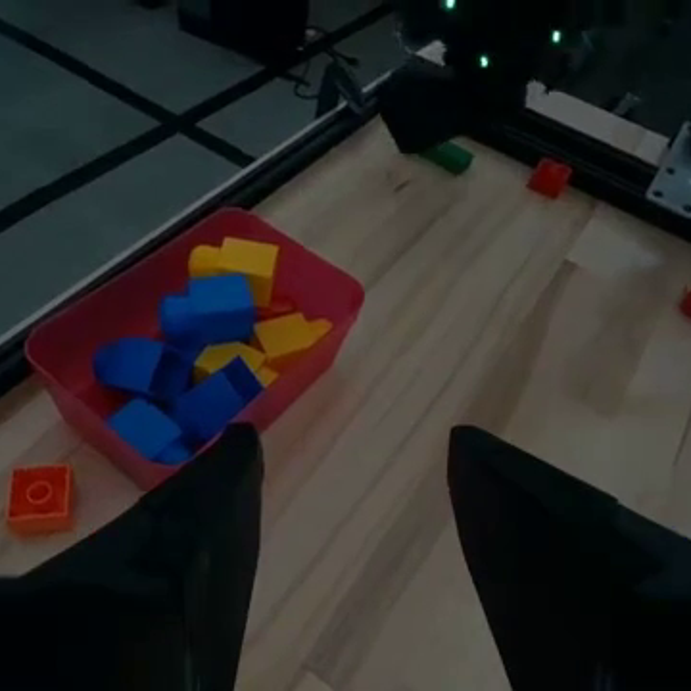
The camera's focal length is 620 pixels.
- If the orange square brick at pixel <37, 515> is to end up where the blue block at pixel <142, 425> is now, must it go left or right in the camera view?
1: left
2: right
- 2: right
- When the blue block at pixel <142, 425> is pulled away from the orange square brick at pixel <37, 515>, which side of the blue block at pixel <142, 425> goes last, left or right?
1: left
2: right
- 1: left
